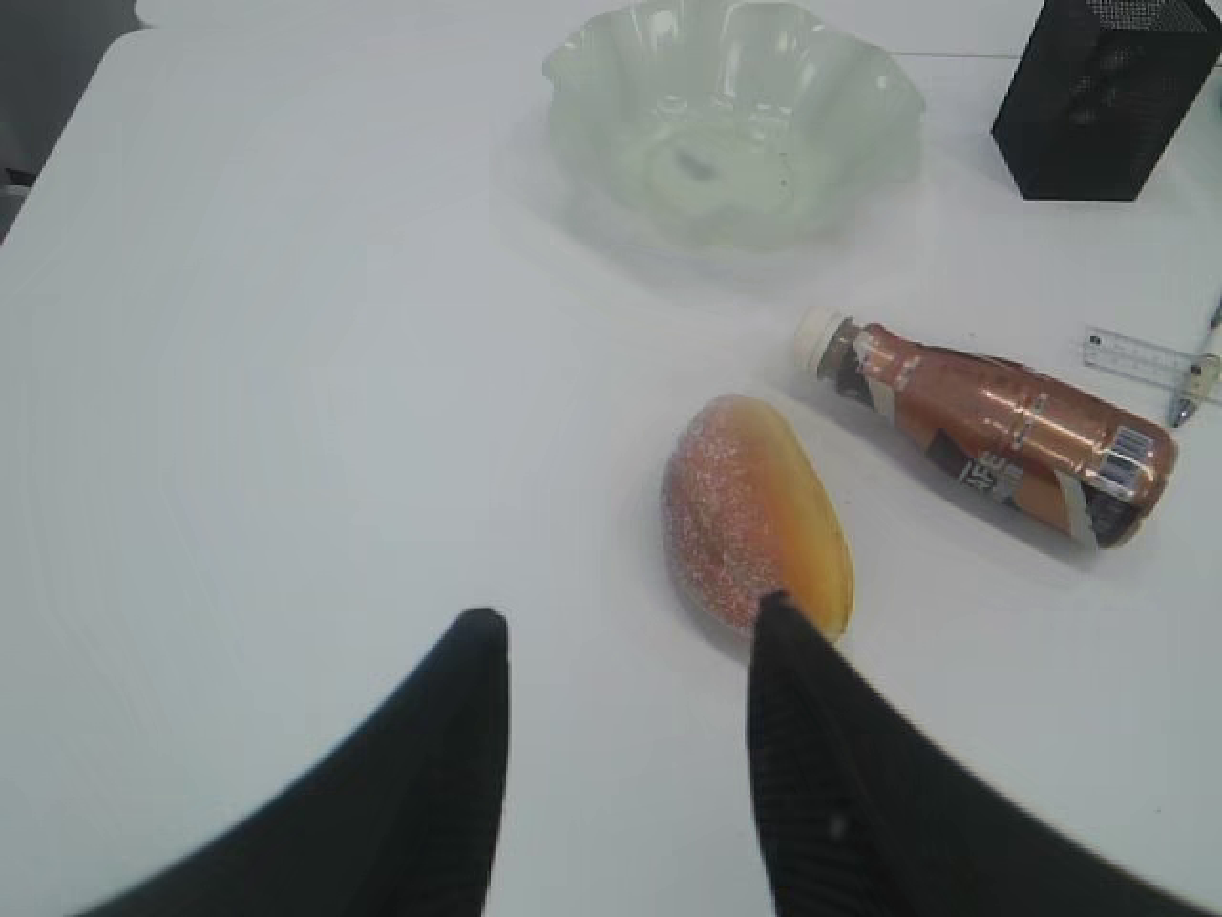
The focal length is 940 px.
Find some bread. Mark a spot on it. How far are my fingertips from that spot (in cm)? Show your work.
Where the fingertips would meet: pixel (629, 674), depth ≈ 12.0 cm
Bread: pixel (749, 537), depth ≈ 34.5 cm
Ahead = object depth − fingertip depth = 34.5 − 12.0 = 22.5 cm
Right of the fingertips ≈ 4.8 cm
Down from the fingertips ≈ 0.9 cm
Distance = √(ahead² + right² + down²) = √(22.5² + 4.8² + 0.9²) = 23.0 cm
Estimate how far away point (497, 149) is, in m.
0.58
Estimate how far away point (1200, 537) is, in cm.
42.4
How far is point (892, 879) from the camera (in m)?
0.07
